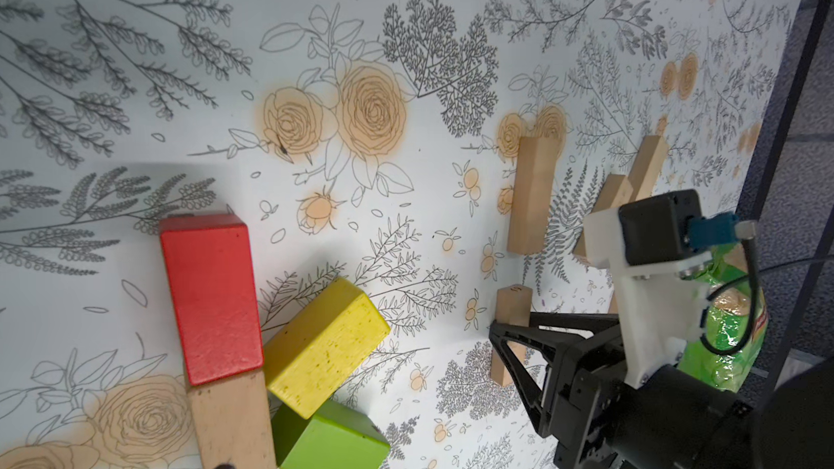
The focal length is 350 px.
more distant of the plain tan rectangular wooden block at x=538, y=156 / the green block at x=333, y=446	the plain tan rectangular wooden block
